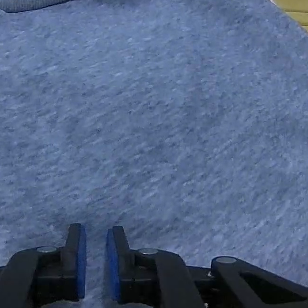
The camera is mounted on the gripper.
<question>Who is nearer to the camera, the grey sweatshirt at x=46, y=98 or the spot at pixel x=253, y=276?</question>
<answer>spot at pixel x=253, y=276</answer>
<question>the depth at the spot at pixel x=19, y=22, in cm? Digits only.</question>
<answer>21.5</answer>
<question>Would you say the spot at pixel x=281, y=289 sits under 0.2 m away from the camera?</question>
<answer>yes</answer>
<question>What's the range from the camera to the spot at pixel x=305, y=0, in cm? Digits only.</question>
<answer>39.1</answer>
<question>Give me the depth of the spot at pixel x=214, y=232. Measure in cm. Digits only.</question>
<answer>17.7</answer>
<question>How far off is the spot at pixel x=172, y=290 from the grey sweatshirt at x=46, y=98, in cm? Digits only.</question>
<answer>13.7</answer>
